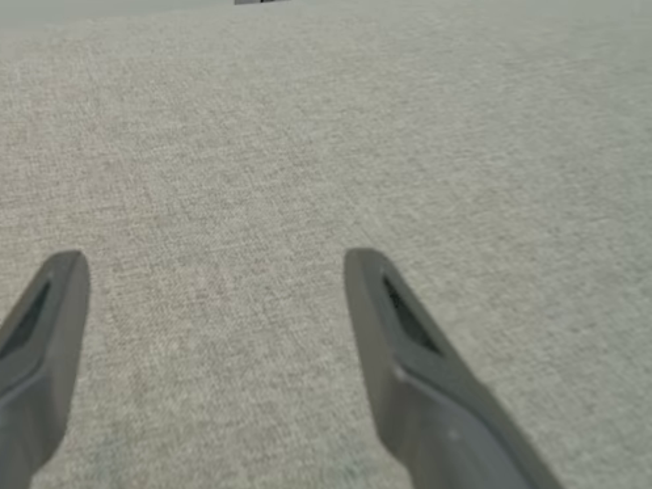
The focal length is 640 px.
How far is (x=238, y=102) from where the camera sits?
232 millimetres

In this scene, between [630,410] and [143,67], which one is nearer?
[630,410]

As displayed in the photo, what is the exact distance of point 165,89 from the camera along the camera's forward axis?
237 mm

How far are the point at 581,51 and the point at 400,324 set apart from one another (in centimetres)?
26.1

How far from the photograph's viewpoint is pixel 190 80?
24.5 centimetres

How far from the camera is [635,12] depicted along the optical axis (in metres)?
0.369

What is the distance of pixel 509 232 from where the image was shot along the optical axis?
0.637 ft

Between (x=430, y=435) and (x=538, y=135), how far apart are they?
0.609 feet

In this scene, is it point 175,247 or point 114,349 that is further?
point 175,247

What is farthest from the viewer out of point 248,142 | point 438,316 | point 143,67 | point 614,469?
point 143,67

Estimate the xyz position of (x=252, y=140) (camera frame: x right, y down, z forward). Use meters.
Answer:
(-0.025, -0.035, 0.214)

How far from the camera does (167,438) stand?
0.425 ft

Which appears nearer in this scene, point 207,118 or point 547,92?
point 207,118

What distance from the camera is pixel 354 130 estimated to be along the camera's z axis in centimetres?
22.6

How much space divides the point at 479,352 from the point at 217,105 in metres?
0.129

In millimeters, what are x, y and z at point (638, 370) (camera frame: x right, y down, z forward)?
(73, 30, 163)

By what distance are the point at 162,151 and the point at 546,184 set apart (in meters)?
0.124

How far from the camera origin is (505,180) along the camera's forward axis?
0.701ft

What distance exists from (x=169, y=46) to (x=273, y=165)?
103mm

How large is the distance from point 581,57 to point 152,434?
0.259m

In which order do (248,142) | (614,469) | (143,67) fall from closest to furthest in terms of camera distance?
(614,469)
(248,142)
(143,67)

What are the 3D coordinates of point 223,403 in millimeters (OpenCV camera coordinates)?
(-22, 34, 138)

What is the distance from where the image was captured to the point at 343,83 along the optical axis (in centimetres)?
25.5
